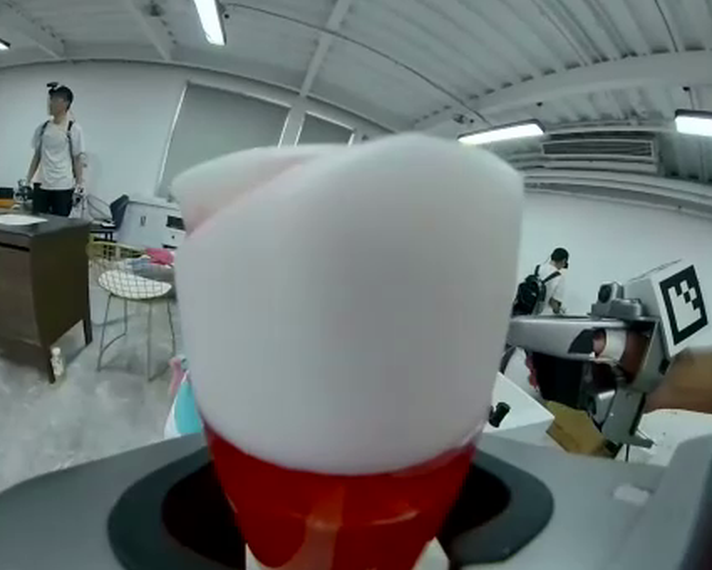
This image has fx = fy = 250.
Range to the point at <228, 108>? 273.3 centimeters
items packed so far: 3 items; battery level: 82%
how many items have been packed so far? 3 items have been packed so far.
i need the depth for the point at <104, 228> 191.4 centimeters
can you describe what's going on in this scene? a red object with a big white top is right in front of the camera, blocking much of the view. behind it is a bright room with white walls, a dark wooden desk, a wire chair and a couple of people standing around. on the right there's another gripper-like device with a black and white marker on it.
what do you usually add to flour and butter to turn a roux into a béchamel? milk
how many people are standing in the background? two people
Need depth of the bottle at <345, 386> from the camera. 5.9 centimeters
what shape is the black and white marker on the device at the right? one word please square
